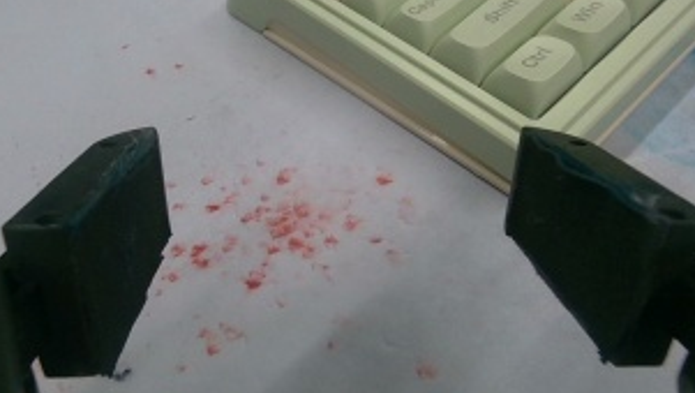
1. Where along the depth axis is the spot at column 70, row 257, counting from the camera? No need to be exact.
roughly 0.07 m
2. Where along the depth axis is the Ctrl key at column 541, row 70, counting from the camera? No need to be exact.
roughly 0.14 m
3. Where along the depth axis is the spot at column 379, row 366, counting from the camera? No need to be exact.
roughly 0.13 m
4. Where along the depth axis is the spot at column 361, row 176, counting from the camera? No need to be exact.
roughly 0.16 m
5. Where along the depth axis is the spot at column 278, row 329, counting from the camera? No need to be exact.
roughly 0.13 m
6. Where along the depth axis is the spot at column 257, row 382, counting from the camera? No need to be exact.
roughly 0.13 m
